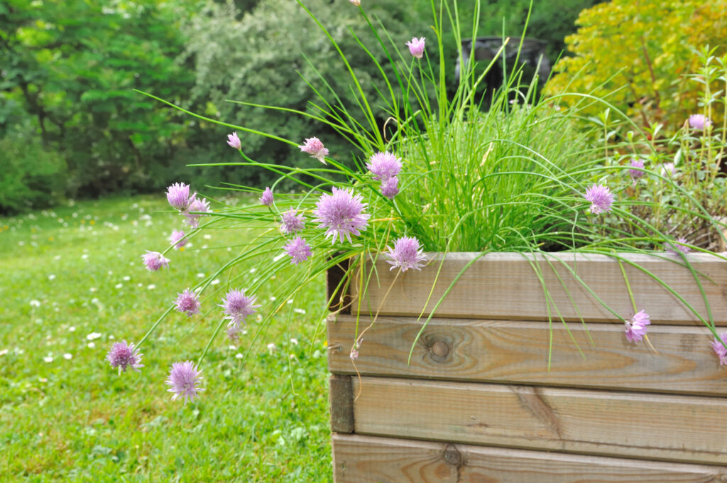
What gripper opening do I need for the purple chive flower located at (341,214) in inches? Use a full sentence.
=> Side to side, the width of the purple chive flower located at (341,214) is about 1.5 inches.
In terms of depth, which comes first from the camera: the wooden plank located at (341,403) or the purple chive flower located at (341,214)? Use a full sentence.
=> The wooden plank located at (341,403) and the purple chive flower located at (341,214) differ in depth, and the closer of them is the purple chive flower.
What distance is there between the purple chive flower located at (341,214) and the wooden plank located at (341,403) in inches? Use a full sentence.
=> The actual distance between the purple chive flower located at (341,214) and the wooden plank located at (341,403) is close to 9.3 inches.
